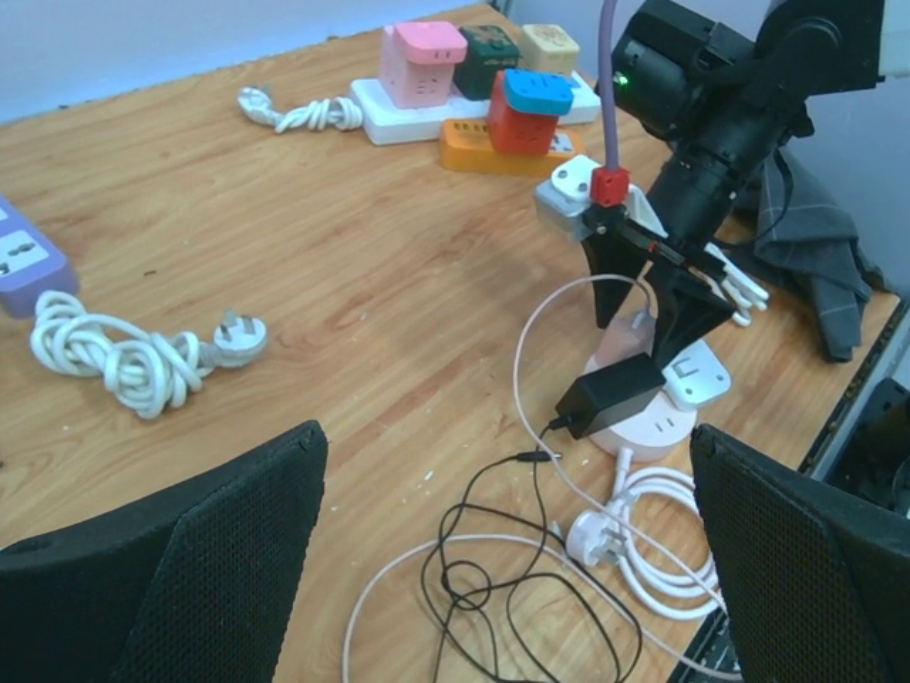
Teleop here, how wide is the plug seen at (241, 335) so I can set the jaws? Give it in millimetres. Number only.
36
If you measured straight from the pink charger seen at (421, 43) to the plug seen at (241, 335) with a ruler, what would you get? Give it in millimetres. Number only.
344
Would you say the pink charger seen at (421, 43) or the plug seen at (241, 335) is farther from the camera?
pink charger
